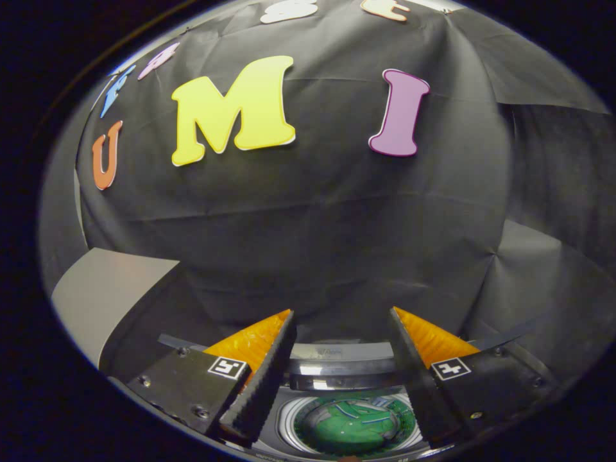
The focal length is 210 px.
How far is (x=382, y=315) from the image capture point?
623 millimetres

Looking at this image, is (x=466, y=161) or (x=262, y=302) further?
(x=262, y=302)

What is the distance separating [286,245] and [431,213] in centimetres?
40.0

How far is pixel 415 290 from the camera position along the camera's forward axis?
0.559 metres

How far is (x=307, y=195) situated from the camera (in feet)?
1.624

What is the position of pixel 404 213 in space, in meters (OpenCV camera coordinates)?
(0.247, -0.052, 0.491)

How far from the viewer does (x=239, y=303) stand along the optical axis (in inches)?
26.05

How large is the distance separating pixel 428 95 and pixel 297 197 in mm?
463

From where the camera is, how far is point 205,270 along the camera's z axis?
2.014 feet

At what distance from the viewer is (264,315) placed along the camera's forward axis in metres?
0.676

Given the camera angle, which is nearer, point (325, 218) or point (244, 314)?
point (325, 218)

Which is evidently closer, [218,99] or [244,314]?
[218,99]

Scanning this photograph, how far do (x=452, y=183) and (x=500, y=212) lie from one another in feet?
0.629

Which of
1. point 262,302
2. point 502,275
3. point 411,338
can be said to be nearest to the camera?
point 411,338

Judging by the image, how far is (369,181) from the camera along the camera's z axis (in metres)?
0.468

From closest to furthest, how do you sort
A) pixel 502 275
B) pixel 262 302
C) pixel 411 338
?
1. pixel 411 338
2. pixel 502 275
3. pixel 262 302

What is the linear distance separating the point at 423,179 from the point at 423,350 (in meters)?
0.487

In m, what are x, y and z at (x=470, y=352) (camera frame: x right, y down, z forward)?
(0.078, 0.072, 0.061)

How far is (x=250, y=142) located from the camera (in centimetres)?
43.5

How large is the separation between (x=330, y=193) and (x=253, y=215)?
206 mm

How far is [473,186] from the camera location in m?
0.401

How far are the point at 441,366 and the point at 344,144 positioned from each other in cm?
47.9

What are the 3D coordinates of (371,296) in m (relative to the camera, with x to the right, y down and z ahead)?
(0.194, 0.242, 0.605)
